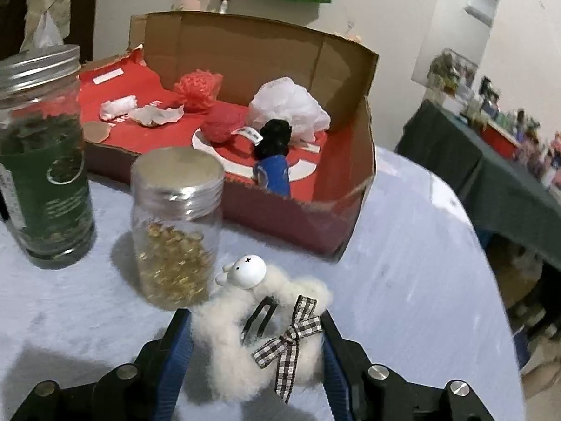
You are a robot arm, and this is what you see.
- farther object (the cardboard box @ (253, 51) | the white fluffy hair clip @ (248, 281)): the cardboard box
- d(the white fluffy hair clip @ (248, 281), the metal lid @ (173, 182)): 4.8 centimeters
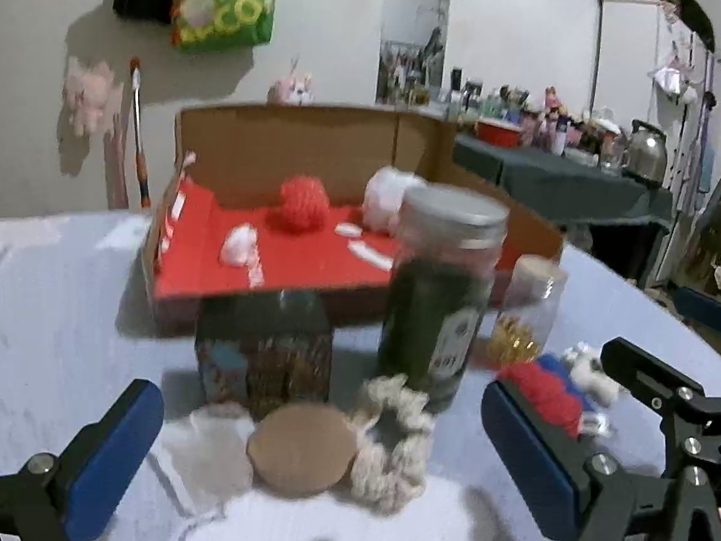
- d(the cardboard box @ (248, 148), the red ball @ (304, 211)): 12.3 centimeters
